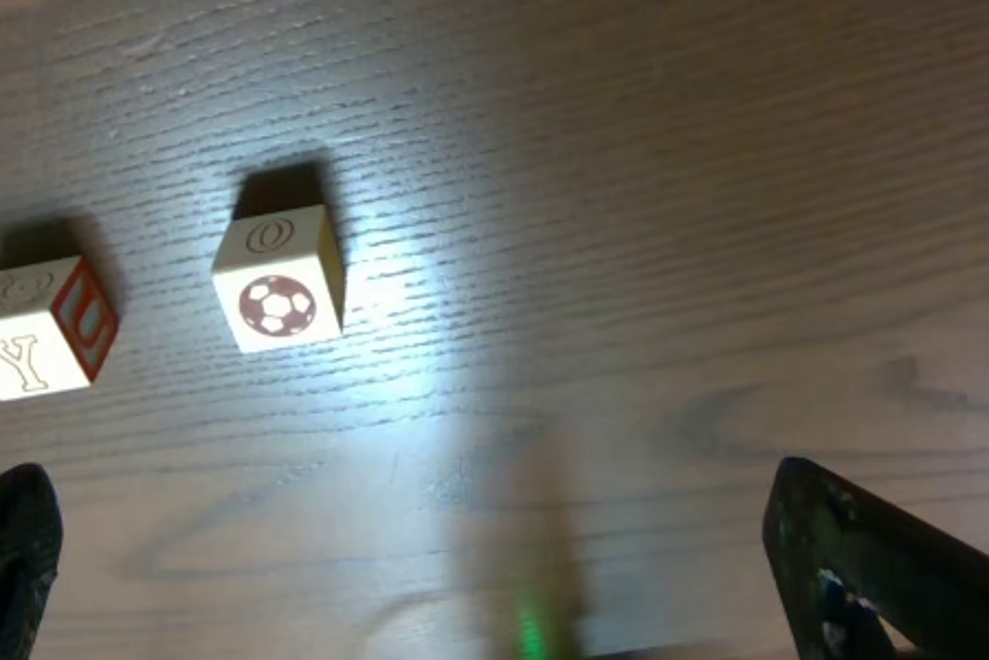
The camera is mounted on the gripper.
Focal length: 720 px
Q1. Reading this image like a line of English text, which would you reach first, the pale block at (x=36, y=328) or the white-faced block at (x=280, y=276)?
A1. the pale block

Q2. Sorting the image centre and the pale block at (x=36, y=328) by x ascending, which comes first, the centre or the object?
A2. the object

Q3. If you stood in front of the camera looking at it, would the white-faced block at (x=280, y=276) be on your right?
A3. yes

